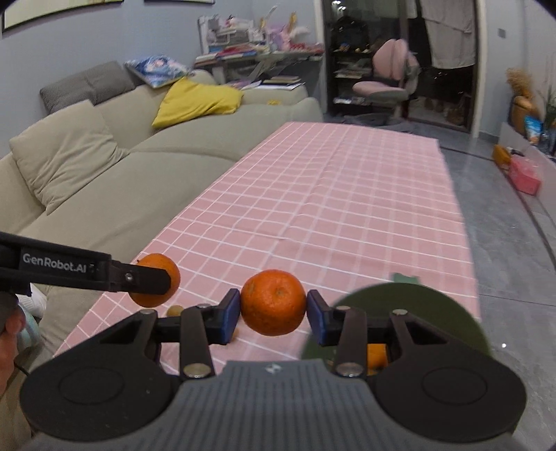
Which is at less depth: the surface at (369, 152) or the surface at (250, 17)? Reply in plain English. The surface at (369, 152) is closer to the camera.
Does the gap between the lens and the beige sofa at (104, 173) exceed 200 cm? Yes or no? No
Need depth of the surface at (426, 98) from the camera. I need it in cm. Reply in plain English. The camera is 287.4 cm from the surface at (426, 98).
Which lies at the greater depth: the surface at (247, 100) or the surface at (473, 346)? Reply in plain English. Looks like the surface at (247, 100).
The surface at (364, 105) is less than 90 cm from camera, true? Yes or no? No
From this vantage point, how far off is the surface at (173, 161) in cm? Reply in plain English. Looks like 79.9 cm.
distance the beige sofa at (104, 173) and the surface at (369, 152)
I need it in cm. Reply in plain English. About 89.4 cm, straight-line.
